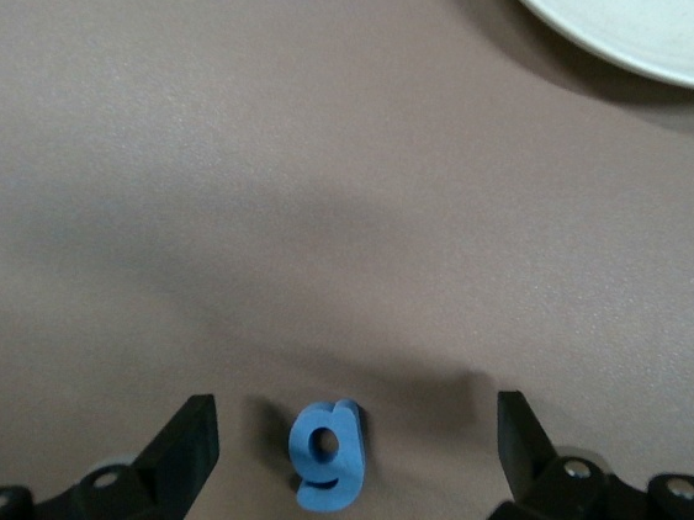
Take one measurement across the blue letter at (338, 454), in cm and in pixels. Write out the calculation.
Physical size ≈ 2.4 cm
Edge pixels: (292, 462), (364, 451)
Size in pixels = √((364 - 292)² + (462 - 451)²) = 73 px
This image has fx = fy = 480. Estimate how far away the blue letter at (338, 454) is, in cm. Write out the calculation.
Depth = focal length · physical size / size in pixels = 480 · 2.4 / 73 = 15.8 cm
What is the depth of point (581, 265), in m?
0.166
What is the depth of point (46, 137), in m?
0.178
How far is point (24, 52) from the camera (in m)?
0.181
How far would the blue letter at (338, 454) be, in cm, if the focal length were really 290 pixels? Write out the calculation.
Depth = focal length · physical size / size in pixels = 290 · 2.4 / 73 = 9.5 cm
